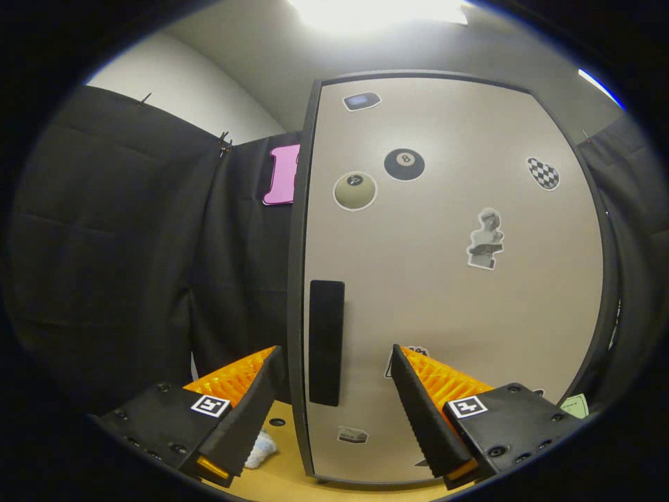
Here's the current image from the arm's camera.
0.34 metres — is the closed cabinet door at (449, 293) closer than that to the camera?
yes
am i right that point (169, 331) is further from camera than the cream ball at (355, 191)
yes
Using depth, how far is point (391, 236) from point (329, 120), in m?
Roughly 0.200 metres.
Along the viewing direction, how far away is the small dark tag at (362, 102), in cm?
Looks like 24.3 centimetres.
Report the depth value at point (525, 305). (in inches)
It's about 5.9 inches away.
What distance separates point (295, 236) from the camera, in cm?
23.6 centimetres, roughly.
